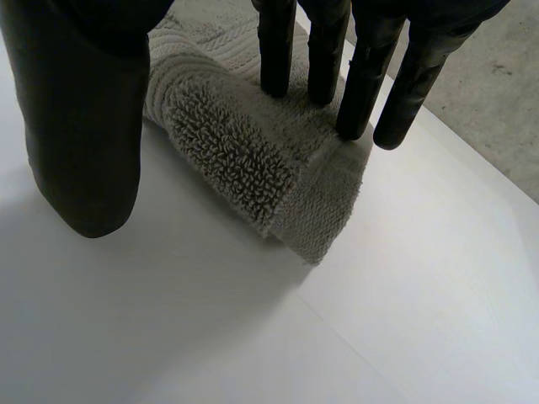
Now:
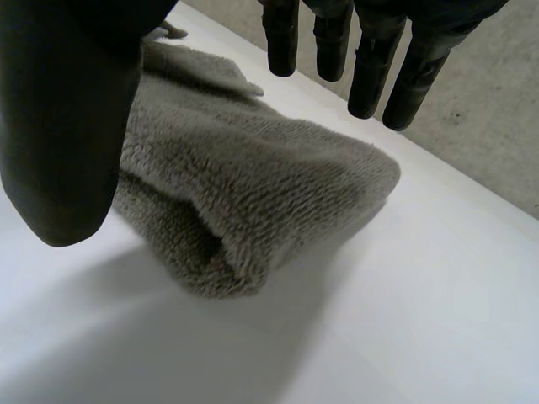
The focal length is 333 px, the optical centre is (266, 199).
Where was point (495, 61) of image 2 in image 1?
out of view
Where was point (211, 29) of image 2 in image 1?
out of view
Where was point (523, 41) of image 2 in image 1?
out of view
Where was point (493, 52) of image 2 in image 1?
out of view
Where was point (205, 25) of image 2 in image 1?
out of view
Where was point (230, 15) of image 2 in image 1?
out of view
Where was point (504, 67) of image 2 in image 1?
out of view
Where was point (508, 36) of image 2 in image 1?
out of view
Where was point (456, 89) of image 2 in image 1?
out of view
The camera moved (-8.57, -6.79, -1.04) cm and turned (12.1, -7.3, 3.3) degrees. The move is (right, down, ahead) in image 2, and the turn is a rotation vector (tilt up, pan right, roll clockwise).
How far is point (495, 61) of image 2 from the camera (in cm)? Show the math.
In image 1: out of view, so can't triangulate
Depth by eye ≈ 52.6 cm
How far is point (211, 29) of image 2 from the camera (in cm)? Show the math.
In image 1: out of view, so can't triangulate
Depth by eye ≈ 70.3 cm
